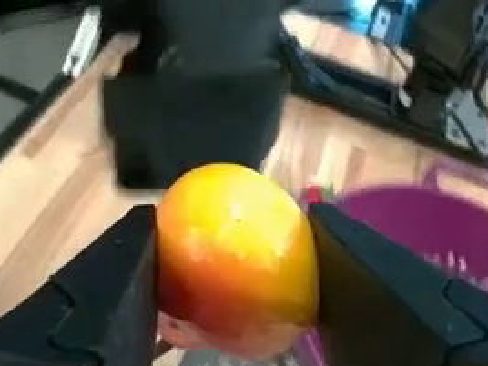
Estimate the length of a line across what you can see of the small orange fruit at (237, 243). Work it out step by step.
Real size ≈ 3.0 cm
Edges: (237, 166), (237, 354)
Size in pixels = 354 − 166 = 188 px
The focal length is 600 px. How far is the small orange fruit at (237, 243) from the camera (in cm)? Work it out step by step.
Depth = focal length × real size ÷ size in pixels = 600 × 3.0 ÷ 188 = 9.6 cm
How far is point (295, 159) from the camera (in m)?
0.61
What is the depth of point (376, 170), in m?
0.62
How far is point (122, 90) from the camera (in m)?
0.18
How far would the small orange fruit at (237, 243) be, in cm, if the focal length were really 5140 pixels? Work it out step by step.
Depth = focal length × real size ÷ size in pixels = 5140 × 3.0 ÷ 188 = 82.0 cm
